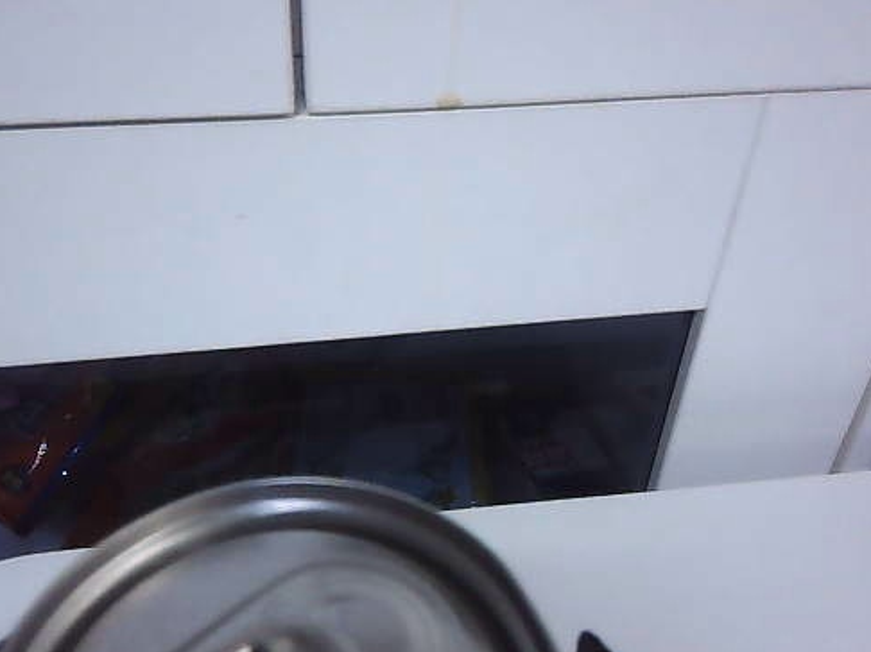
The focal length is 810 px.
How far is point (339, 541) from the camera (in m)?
0.091
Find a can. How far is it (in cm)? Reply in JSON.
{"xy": [310, 624], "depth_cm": 8.2}
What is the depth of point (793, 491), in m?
0.254
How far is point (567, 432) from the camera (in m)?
0.283
